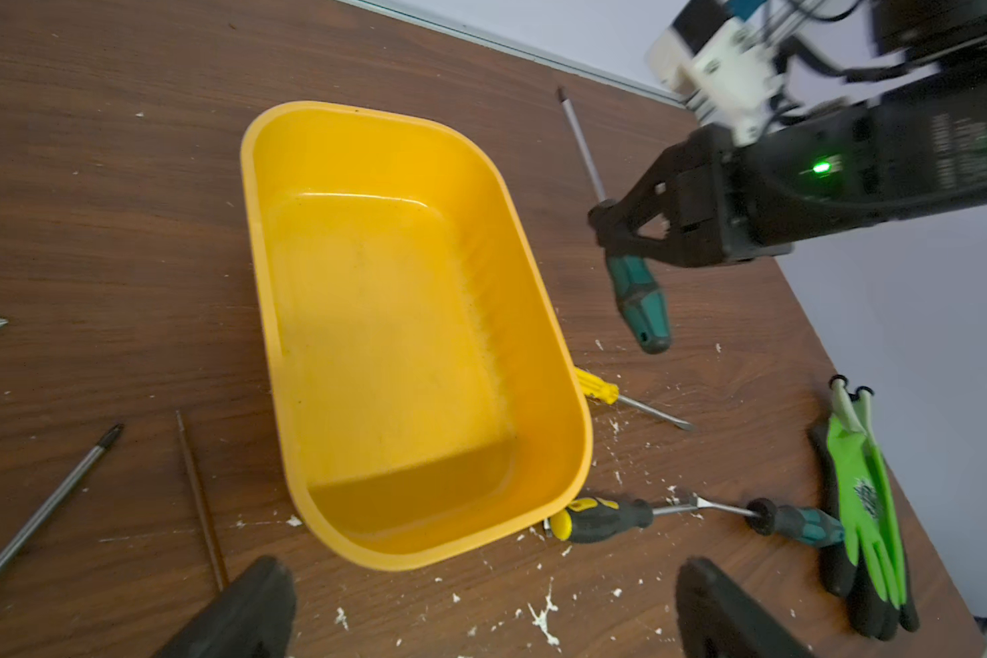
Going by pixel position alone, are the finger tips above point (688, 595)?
Yes.
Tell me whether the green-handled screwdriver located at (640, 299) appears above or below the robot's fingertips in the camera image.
Above.
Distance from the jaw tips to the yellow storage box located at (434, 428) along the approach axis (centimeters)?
15.8 cm.
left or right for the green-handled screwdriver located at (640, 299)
Right.
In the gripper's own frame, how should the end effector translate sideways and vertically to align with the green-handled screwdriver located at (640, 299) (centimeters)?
Right by 11.2 cm, down by 4.9 cm.
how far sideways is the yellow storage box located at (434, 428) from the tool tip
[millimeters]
Left by 27 mm.
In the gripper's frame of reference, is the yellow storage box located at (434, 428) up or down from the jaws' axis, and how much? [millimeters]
Down by 103 mm.
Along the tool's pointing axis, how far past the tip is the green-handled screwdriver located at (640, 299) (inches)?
8.6 in.
